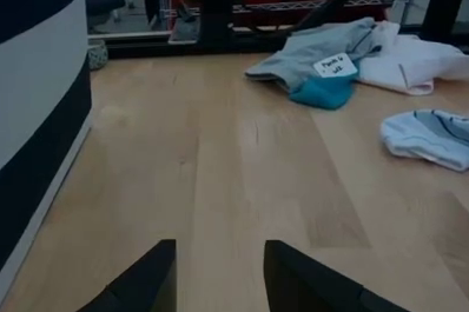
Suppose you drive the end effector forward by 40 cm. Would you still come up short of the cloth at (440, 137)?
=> No.
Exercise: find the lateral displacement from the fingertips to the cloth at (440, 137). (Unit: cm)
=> Right: 22.6 cm.
